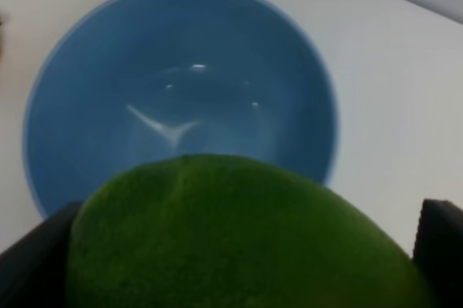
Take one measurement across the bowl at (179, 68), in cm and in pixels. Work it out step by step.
Physical span ~ 19.0 cm
Edge pixels: (26, 108), (324, 72)
Apparent span = sqrt((324 - 26)**2 + (108 - 72)**2) = 300 px
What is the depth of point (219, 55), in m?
0.38
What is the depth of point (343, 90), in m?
0.40
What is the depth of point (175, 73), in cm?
39.6
